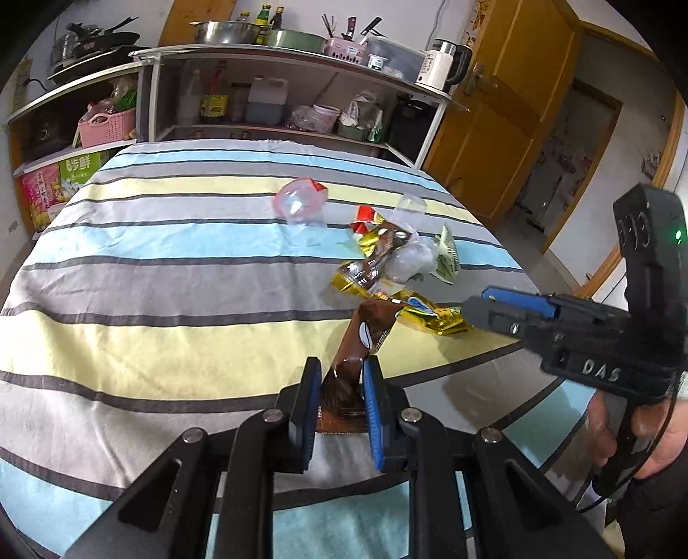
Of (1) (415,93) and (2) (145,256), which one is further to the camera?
(1) (415,93)

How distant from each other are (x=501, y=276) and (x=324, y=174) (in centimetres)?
26.1

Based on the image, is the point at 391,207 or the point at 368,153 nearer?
the point at 391,207

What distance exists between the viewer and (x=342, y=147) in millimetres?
1114

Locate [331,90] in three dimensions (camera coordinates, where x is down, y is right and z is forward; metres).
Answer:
(-0.979, -0.040, 0.983)

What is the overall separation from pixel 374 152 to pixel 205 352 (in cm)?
136.3

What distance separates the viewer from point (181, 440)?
61 millimetres

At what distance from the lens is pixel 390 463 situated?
0.066 m

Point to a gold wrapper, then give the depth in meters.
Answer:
(434, 318), 0.178 meters

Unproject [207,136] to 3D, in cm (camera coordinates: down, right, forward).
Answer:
(-69.5, -58.0, 90.3)

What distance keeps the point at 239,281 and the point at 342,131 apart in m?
1.126

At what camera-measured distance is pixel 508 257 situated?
0.326 meters

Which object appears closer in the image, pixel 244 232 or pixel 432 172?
pixel 244 232

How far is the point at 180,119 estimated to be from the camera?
29.16 inches

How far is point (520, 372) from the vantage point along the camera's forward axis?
175 mm

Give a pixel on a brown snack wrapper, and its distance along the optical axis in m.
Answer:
(370, 329), 0.129 m

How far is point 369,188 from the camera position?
33.4 centimetres

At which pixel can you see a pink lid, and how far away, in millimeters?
(300, 206), 198 millimeters

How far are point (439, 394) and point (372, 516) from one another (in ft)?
0.277

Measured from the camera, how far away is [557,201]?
2605mm
